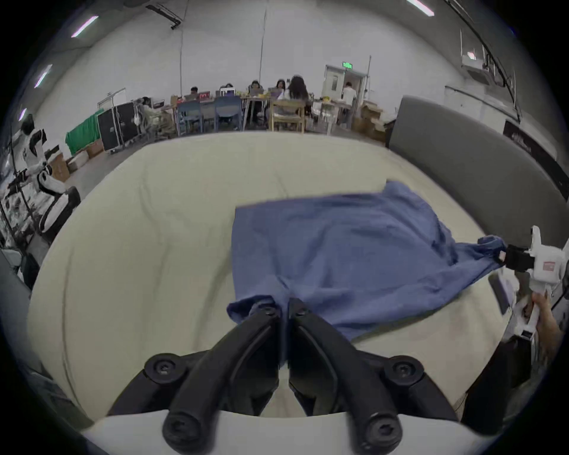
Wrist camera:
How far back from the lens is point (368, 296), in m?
0.190 m
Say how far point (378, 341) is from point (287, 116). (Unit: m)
3.056 m
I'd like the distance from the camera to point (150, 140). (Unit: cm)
276.5 cm
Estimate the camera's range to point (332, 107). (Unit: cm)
247.6 cm
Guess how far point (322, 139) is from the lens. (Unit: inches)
40.5 in
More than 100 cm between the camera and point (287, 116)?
yes
